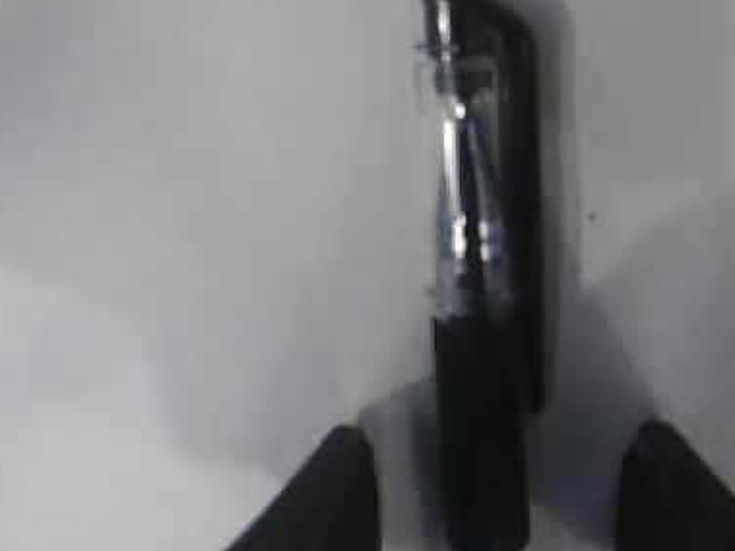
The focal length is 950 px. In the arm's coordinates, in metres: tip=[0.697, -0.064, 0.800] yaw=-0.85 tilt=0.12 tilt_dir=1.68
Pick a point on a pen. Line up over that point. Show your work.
Pen: at (483, 408)
Spot straight below the gripper: (493, 451)
Error right in the image ~ 0.000 m
Error up in the image ~ 0.011 m
Image right, in the arm's axes = (cos(yaw), sin(yaw)) = (cos(-0.85), sin(-0.85)) = (0.660, -0.751)
Image up, in the arm's axes = (-sin(yaw), cos(yaw)) = (0.751, 0.660)
Move = error right * image right + error up * image up = 0.000 * (0.660, -0.751) + 0.011 * (0.751, 0.660) = (0.008, 0.007) m
Target = tip + move = (0.697, -0.064) + (0.008, 0.007) = (0.705, -0.057) m
Length of the move = sqrt(0.008**2 + 0.007**2) = 0.011 m
Lined up before the move (within 0.02 m)? 0.011 < 0.02, so yes
